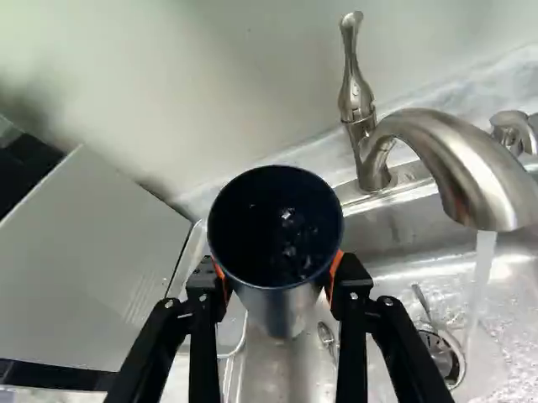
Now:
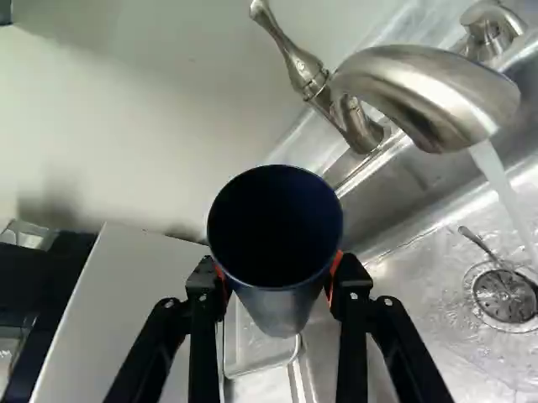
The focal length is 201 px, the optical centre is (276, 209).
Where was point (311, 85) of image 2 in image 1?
[355, 112]
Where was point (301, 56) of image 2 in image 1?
[359, 82]
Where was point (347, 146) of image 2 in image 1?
[354, 177]
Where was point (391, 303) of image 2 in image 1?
on the gripper
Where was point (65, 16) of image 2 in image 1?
out of view
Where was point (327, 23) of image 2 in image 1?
[385, 64]
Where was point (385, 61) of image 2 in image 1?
[450, 130]
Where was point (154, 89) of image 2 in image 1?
[201, 37]
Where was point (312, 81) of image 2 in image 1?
[357, 109]
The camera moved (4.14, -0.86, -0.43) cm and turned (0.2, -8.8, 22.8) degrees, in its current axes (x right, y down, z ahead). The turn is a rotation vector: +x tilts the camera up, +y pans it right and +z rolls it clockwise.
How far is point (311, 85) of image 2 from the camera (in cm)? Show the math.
Match in image 1: (355, 112)
Lens distortion: small
Without the rotation = (355, 112) rotated by (-0.2, 8.8, -22.8) degrees = (344, 77)
Shift in x = 344 - 311 = 33 px
Pixels from centre = 344 - 276 = 68 px
Depth = (focal length * move right - pixels from centre * move ahead) / shift = (201 * 4.14 - 68 * (-0.43)) / 33 = (832.14 - (-29.24)) / 33 = 861.38 / 33 = 26.1 cm
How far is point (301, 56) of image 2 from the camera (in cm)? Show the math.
Match in image 1: (359, 82)
Lens distortion: small
Without the rotation = (359, 82) rotated by (-0.2, 8.8, -22.8) degrees = (336, 46)
Shift in x = 336 - 301 = 35 px
Pixels from centre = 336 - 276 = 60 px
Depth = (focal length * move right - pixels from centre * move ahead) / shift = (201 * 4.14 - 60 * (-0.43)) / 35 = (832.14 - (-25.8)) / 35 = 857.94 / 35 = 24.5 cm
